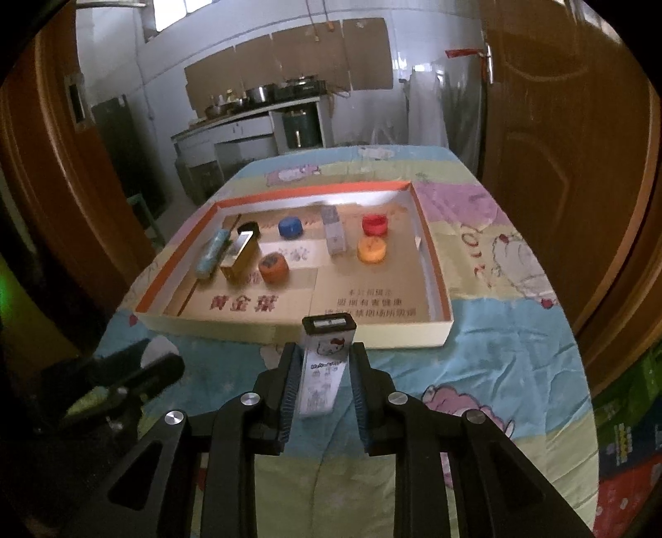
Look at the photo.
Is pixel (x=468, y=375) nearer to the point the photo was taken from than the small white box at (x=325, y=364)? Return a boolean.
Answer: false
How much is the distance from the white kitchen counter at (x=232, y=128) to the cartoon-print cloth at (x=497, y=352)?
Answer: 1.889 metres
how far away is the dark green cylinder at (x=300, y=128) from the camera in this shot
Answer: 1.529 metres
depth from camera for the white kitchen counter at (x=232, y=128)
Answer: 1.456 metres
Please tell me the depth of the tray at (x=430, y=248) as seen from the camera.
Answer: 0.223 metres
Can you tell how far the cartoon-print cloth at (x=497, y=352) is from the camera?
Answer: 0.165 metres
